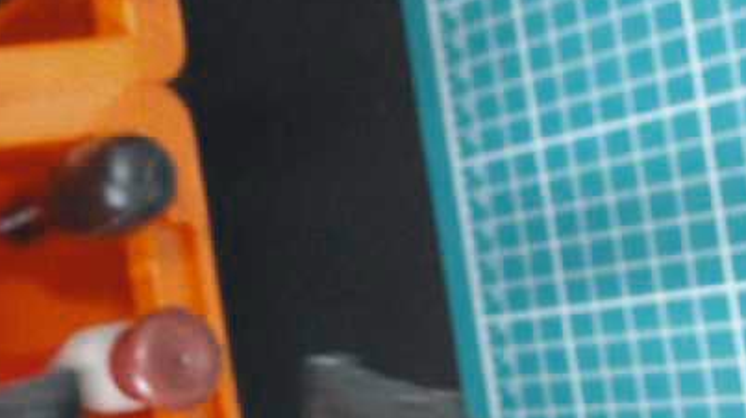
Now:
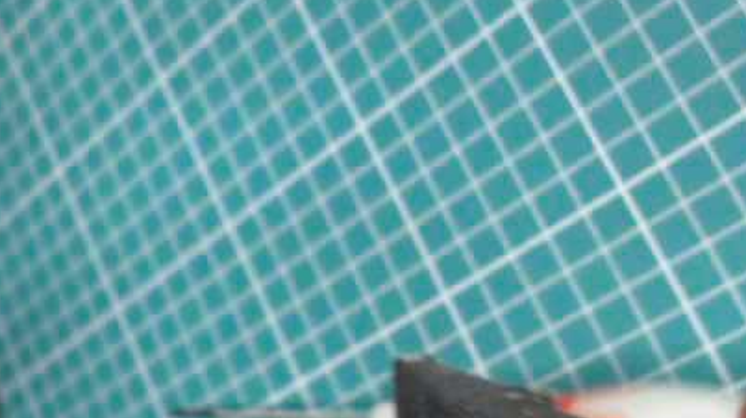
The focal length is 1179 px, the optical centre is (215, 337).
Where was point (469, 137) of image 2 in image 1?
out of view
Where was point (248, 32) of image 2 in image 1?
out of view
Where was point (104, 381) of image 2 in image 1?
out of view
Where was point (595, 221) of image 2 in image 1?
out of view
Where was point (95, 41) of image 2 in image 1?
out of view
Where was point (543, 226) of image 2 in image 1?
out of view
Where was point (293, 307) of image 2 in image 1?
out of view
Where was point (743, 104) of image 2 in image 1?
out of view
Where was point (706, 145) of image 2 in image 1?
out of view
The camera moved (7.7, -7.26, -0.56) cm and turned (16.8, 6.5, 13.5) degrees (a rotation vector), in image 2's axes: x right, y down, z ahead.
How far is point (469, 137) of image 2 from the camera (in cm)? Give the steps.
Same point in image 1: out of view, so can't triangulate
Depth by eye ~ 28.8 cm
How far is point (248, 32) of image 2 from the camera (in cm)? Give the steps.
Same point in image 1: out of view, so can't triangulate
Depth by eye ~ 32.8 cm
